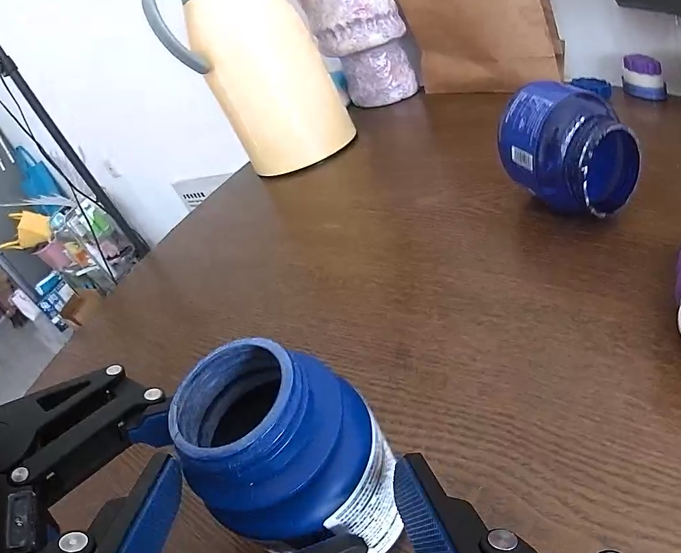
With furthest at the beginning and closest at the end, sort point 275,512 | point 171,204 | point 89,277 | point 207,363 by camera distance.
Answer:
point 89,277 → point 171,204 → point 207,363 → point 275,512

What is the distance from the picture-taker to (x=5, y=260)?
6.371 feet

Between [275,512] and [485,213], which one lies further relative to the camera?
[485,213]

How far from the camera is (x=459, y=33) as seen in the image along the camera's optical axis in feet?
1.534

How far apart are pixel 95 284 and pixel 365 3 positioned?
5.943 ft

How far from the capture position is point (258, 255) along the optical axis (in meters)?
0.358

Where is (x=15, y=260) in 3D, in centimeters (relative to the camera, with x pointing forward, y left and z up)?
(198.1, 198.7, 19.5)

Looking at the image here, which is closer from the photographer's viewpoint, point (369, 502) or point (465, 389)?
point (369, 502)

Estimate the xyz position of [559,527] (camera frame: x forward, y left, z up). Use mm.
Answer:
(123, -91, -93)

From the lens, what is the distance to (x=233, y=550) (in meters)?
0.159

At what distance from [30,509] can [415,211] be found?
312 millimetres

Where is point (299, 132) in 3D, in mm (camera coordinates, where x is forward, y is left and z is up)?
(453, 43, 167)

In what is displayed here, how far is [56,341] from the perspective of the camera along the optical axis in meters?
2.087

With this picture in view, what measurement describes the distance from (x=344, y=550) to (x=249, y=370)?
62 millimetres

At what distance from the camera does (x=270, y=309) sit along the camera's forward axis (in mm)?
292

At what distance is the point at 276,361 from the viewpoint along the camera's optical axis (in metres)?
0.115

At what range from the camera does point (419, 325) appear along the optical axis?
0.763 ft

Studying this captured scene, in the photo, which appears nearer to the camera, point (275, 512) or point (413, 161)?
point (275, 512)

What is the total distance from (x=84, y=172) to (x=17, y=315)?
300.6cm

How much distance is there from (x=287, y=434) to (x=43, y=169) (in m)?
2.494

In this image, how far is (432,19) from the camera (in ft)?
1.580

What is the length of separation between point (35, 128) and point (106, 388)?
2.337 meters

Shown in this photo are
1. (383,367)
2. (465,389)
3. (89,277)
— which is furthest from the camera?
(89,277)
